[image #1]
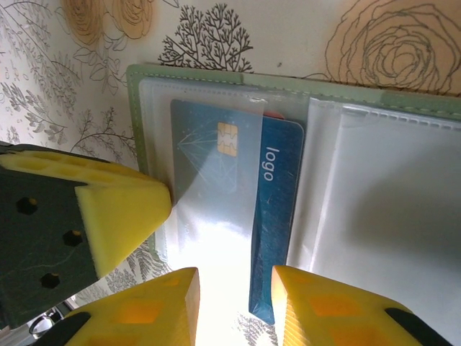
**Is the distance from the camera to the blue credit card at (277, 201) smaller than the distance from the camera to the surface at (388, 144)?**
No.

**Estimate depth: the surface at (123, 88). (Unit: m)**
0.139 m.

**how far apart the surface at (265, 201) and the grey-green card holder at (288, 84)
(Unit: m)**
0.042 m.

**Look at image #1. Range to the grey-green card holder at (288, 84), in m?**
0.085 m.

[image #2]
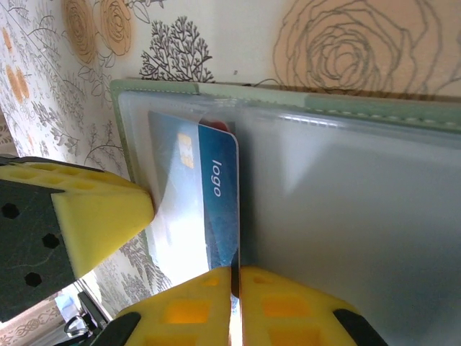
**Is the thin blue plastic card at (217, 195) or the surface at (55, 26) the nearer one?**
The thin blue plastic card at (217, 195).

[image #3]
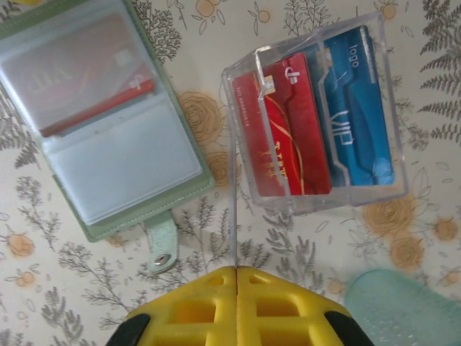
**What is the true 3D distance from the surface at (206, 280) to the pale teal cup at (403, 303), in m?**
0.168 m.

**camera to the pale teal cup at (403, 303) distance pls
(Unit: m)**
0.183 m.

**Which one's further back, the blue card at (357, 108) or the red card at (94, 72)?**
The red card.

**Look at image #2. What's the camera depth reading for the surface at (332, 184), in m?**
0.072 m.

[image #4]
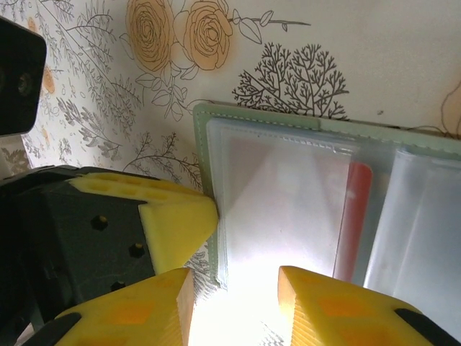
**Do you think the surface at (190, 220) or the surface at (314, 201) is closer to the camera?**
The surface at (314, 201).

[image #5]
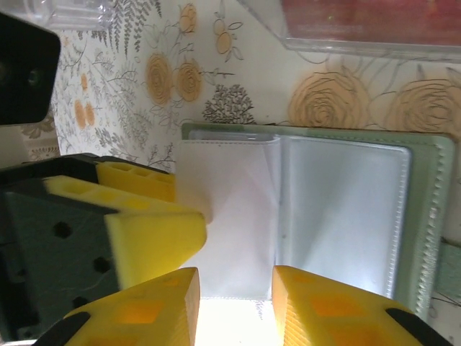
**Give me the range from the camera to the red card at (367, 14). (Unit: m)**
0.096 m.

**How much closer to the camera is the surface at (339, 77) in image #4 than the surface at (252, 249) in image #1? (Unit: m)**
0.032 m.

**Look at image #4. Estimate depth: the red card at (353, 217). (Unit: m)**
0.088 m.

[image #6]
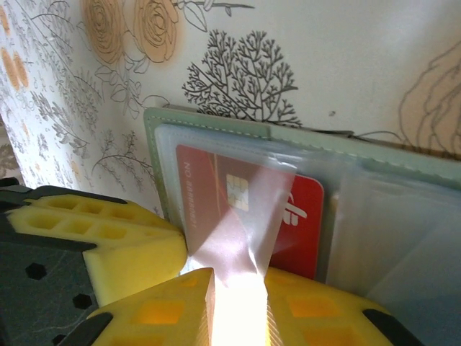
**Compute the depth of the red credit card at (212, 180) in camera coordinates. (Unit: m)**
0.095 m.

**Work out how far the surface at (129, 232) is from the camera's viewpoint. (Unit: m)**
0.108 m.

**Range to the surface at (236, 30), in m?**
0.078 m.

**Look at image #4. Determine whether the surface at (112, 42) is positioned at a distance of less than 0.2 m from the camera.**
Yes.

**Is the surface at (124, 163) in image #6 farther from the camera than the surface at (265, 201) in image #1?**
Yes.

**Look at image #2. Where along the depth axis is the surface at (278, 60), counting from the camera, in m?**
0.074 m.

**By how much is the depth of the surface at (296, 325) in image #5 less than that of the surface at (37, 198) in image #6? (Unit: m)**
0.054 m.

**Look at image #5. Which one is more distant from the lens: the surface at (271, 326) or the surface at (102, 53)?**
The surface at (102, 53).

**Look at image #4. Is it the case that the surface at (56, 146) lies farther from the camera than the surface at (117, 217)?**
Yes.

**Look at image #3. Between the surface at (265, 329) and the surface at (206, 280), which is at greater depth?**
The surface at (206, 280).

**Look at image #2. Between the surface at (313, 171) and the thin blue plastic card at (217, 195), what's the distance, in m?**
0.032 m.

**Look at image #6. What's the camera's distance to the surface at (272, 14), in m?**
0.069 m.

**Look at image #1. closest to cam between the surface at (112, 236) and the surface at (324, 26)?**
The surface at (324, 26).

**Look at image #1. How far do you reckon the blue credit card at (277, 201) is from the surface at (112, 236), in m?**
0.061 m.

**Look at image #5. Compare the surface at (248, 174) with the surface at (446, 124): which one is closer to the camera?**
The surface at (446, 124).

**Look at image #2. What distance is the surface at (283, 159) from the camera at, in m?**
0.079 m.

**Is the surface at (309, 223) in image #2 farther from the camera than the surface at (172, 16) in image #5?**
No.

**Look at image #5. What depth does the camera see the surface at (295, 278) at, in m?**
0.079 m.

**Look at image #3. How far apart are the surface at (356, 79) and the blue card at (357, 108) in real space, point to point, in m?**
0.017 m.

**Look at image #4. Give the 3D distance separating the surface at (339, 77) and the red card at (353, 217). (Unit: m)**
0.043 m.

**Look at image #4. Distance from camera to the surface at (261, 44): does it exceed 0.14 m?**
No.

